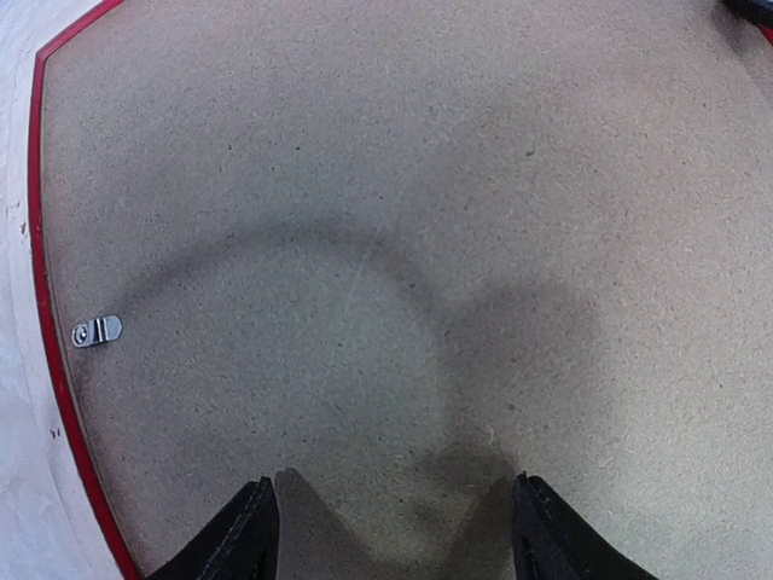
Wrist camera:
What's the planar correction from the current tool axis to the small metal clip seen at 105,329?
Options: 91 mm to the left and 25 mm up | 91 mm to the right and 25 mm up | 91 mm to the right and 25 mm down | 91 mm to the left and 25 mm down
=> 91 mm to the left and 25 mm up
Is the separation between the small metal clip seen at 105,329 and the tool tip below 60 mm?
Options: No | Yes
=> No
